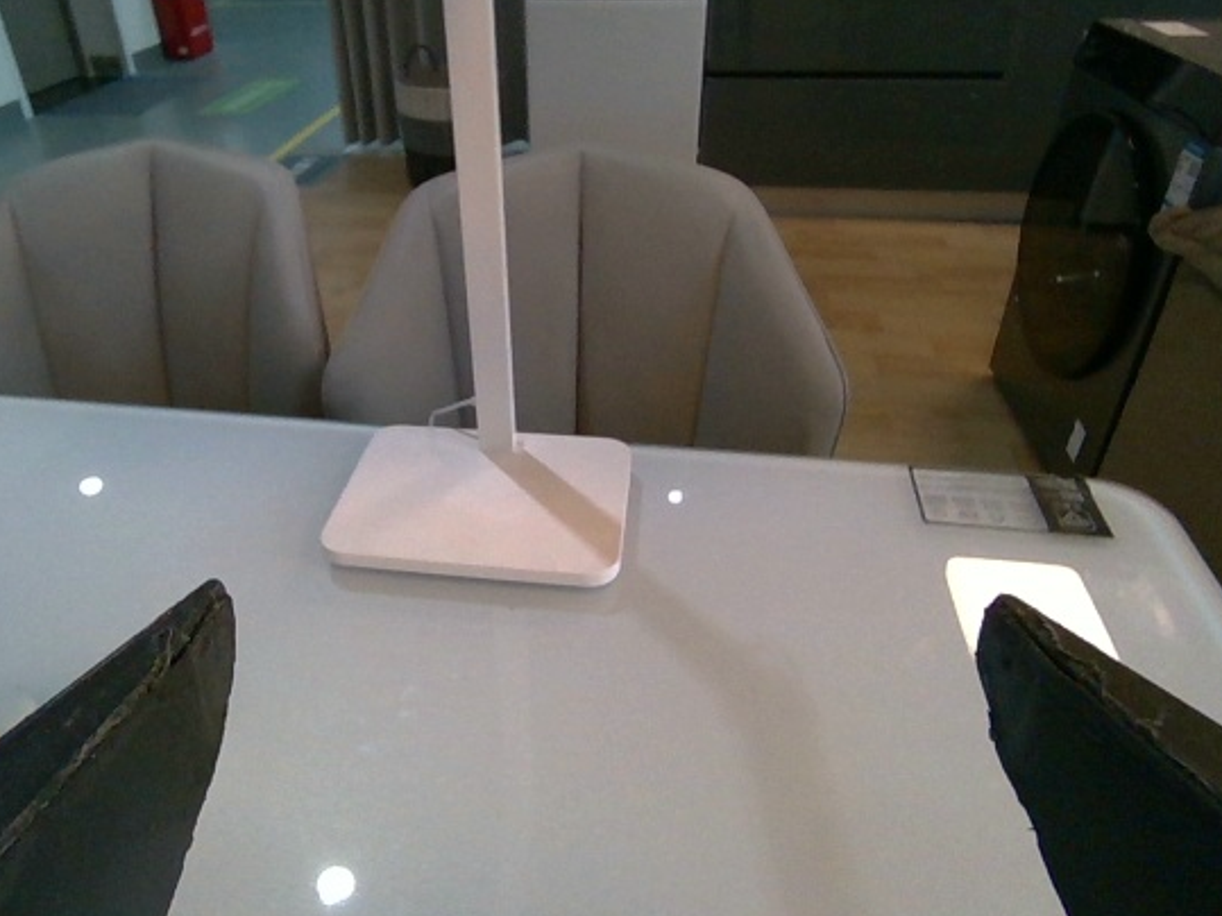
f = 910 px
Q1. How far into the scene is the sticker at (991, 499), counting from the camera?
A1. 70.8 cm.

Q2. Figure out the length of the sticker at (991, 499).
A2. I'd say 13.3 cm.

